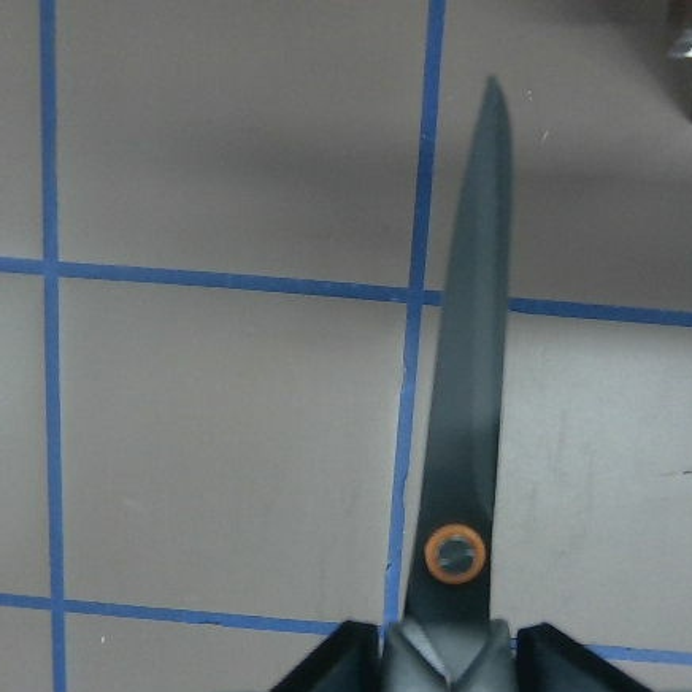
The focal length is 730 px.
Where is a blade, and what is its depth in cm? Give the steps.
Position in the image: (461, 467)
Edge pixels: (446, 621), (477, 123)
Size in the image = √((477 − 446)² + (621 − 123)²) = 499 px
Actual size ≈ 10.7 cm
Distance = focal length × actual size / size in the image = 730 × 10.7 / 499 = 15.7 cm
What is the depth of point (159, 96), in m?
0.46
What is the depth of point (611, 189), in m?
0.46
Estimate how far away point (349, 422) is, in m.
0.50
